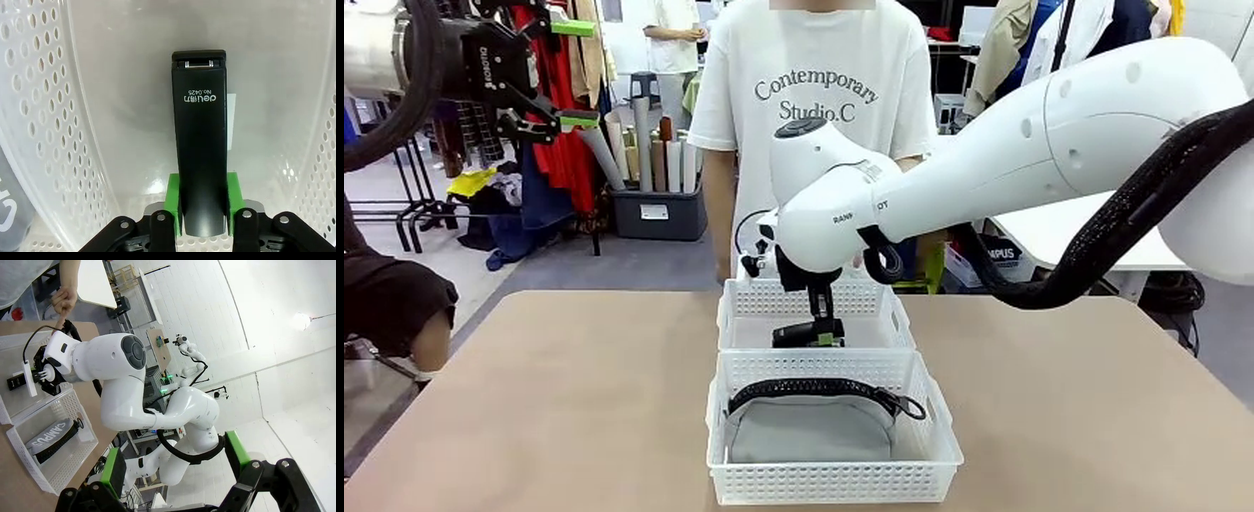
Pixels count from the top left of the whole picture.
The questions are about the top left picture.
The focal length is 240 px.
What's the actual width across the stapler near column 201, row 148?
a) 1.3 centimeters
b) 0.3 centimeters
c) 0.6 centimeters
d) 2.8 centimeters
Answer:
d)
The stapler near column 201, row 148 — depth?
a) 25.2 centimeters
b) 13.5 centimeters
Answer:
b)
